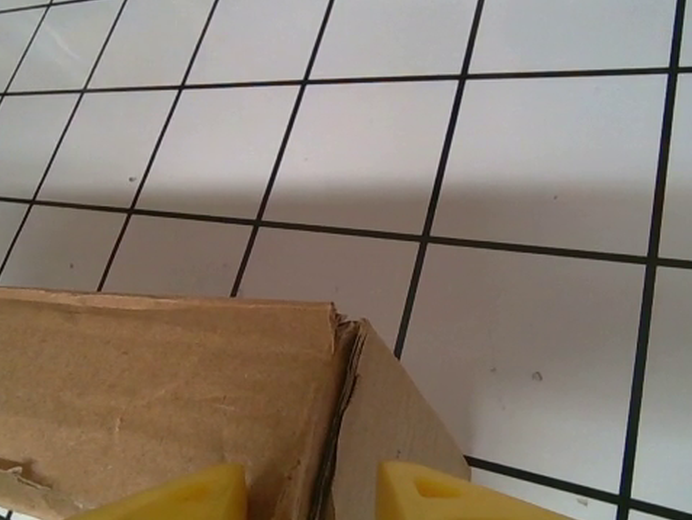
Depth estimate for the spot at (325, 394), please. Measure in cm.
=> about 10.3 centimetres
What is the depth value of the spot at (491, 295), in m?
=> about 0.271 metres
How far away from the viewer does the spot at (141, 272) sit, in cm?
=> about 34.7 centimetres
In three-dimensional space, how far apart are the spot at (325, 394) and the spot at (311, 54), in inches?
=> about 12.4 inches
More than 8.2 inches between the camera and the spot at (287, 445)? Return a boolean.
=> false
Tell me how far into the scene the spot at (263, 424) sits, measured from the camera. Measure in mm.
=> about 103 millimetres
